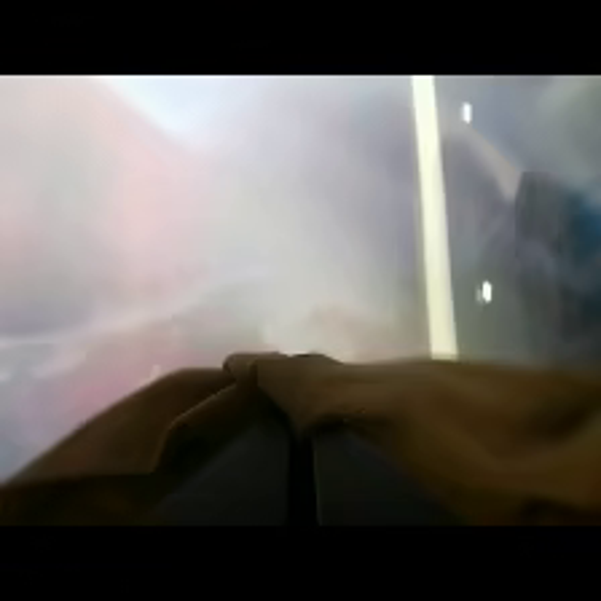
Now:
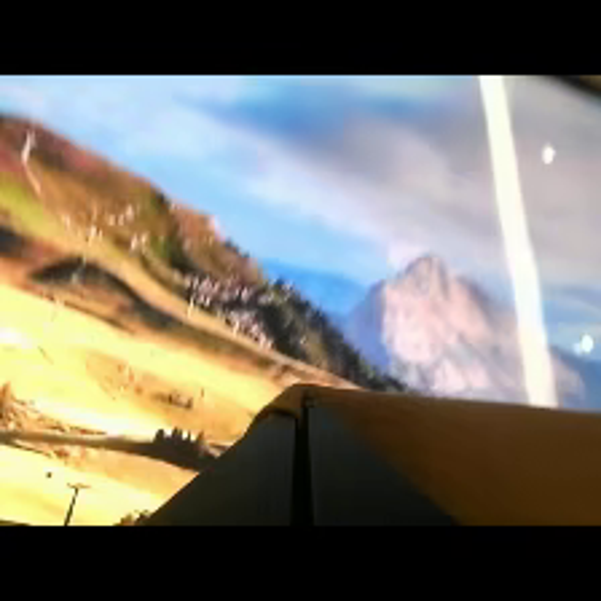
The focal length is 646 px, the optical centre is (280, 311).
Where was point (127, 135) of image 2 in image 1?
out of view
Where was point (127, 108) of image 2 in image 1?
out of view
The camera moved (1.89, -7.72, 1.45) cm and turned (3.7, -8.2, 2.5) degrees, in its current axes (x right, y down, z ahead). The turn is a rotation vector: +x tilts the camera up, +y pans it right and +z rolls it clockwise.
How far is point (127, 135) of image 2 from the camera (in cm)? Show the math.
Same point in image 1: out of view, so can't triangulate
Depth: about 47.6 cm
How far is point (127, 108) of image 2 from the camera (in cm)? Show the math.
Same point in image 1: out of view, so can't triangulate
Depth: about 48.7 cm
